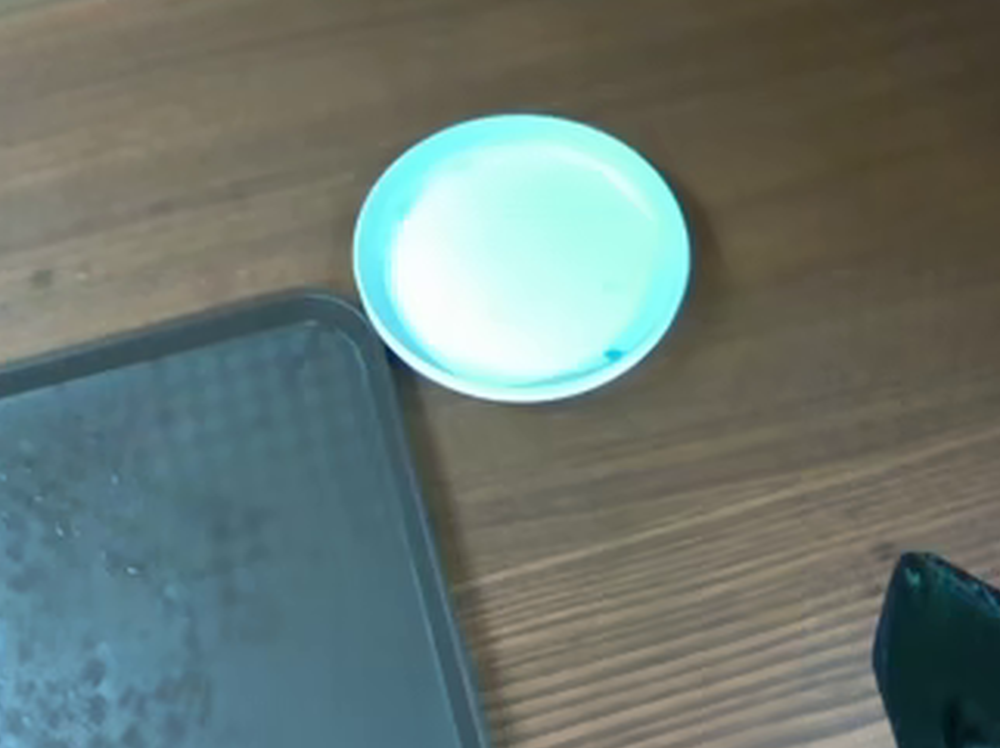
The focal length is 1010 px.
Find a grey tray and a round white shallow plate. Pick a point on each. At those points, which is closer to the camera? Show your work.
Grey tray: pixel (138, 498), depth ≈ 53.3 cm
Round white shallow plate: pixel (517, 228), depth ≈ 59.6 cm
Comparison: 53.3 < 59.6
Answer: grey tray
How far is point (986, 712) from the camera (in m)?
0.078
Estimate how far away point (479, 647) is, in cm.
47.3
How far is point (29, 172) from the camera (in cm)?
67.4
